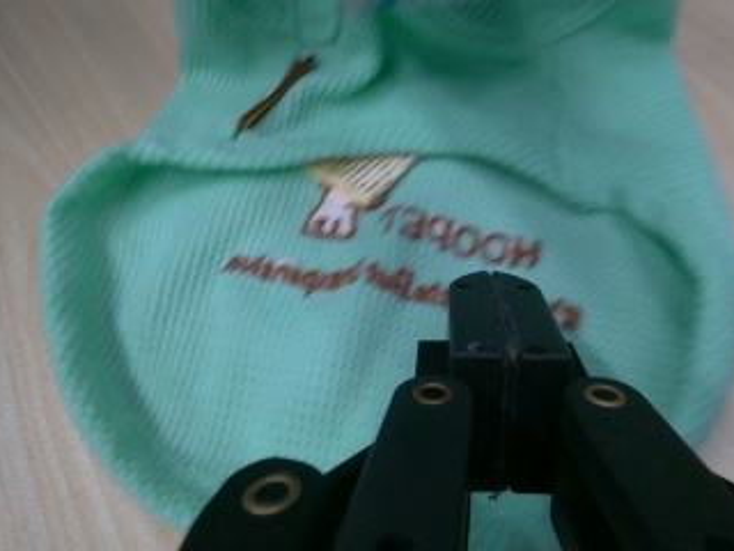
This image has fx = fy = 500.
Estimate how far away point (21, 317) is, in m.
0.138
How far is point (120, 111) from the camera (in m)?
0.168
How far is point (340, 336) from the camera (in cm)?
12.2
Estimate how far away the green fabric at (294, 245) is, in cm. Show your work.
Actual size ~ 19.0 cm
Edge pixels: (44, 287), (711, 176)
Size in the image = sqrt((711 - 44)**2 + (287 - 176)**2) = 676 px
Distance = focal length * actual size / size in the image = 500 * 19.0 / 676 = 14.1 cm
